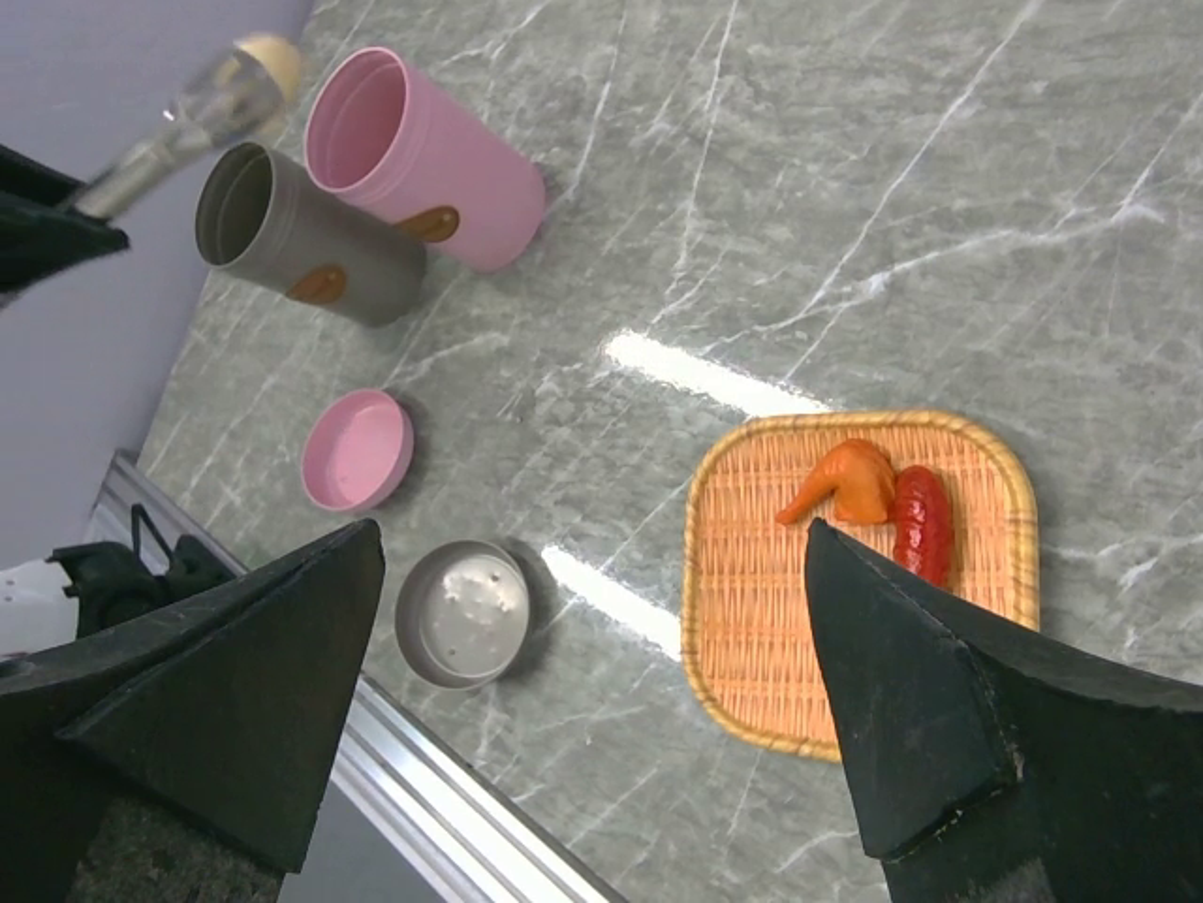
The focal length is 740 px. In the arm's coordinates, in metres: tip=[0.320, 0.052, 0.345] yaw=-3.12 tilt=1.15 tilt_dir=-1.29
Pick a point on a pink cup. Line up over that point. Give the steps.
Pink cup: at (395, 149)
Spot straight below the gripper: (896, 578)
Offset right in the picture ≈ -0.267 m
Offset up in the picture ≈ 0.279 m
Picture right, in the arm's axes = (cos(yaw), sin(yaw)) = (cos(-3.12), sin(-3.12)) = (-1.000, -0.022)
Picture up, in the arm's axes = (-sin(yaw), cos(yaw)) = (0.022, -1.000)
Move = offset right * picture right + offset up * picture up = -0.267 * (-1.000, -0.022) + 0.279 * (0.022, -1.000) = (0.273, -0.273) m
New position = tip + move = (0.320, 0.052) + (0.273, -0.273) = (0.593, -0.221) m
Distance to move = sqrt(0.273^2 + (-0.273)^2) = 0.386 m
Lined up before the move (within 0.02 m)? 0.386 >= 0.02, so no
